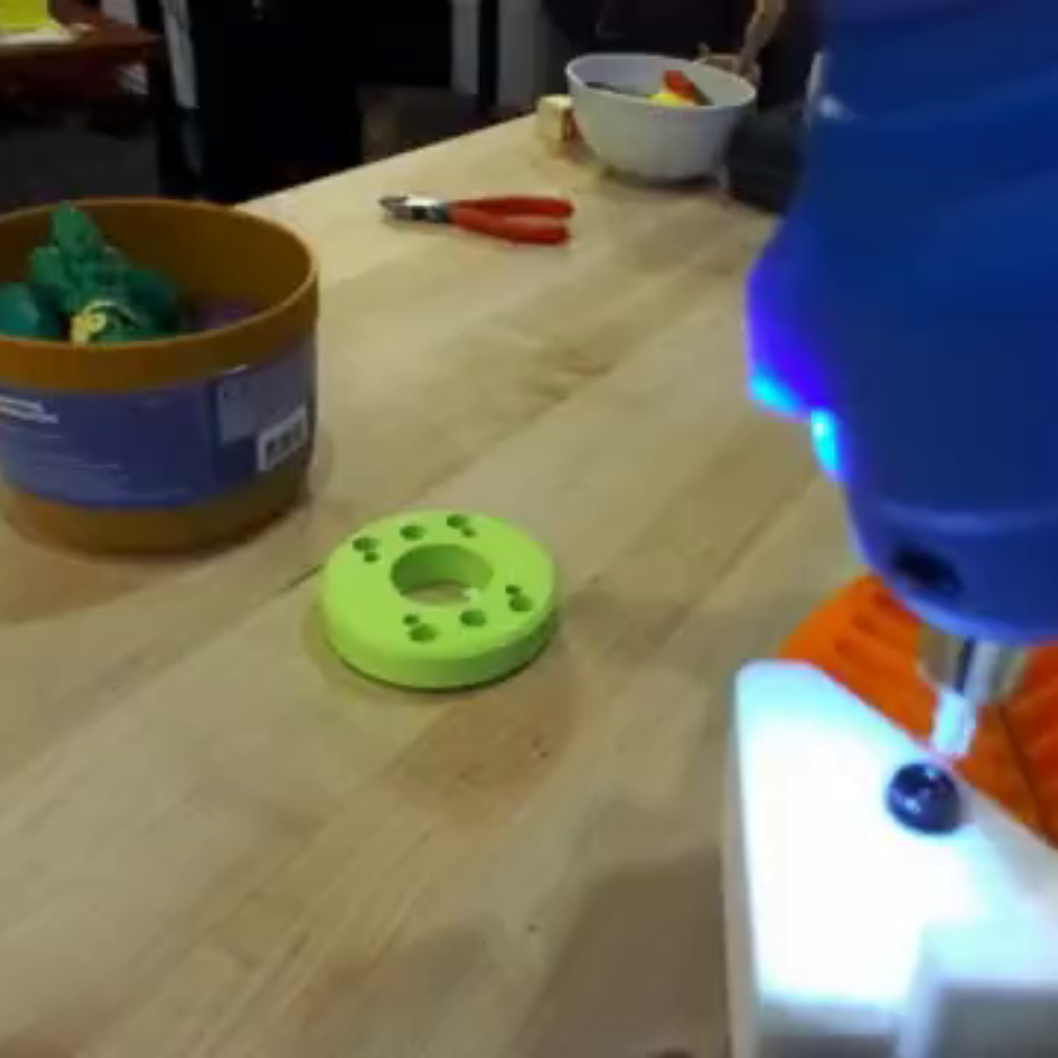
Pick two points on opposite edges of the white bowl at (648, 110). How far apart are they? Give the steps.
Physical span ≈ 12.8 cm
Edge pixels: (574, 117), (739, 117)
Span in pixels = 739 − 574 = 165 px
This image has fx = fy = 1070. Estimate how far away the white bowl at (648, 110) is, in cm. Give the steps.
Depth = focal length × physical span / span in pixels = 1070 × 12.8 / 165 = 83.0 cm
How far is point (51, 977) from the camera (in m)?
0.285
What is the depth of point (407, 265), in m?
0.680
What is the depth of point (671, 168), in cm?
84.2
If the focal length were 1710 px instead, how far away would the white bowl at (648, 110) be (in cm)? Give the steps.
Depth = focal length × physical span / span in pixels = 1710 × 12.8 / 165 = 132.7 cm
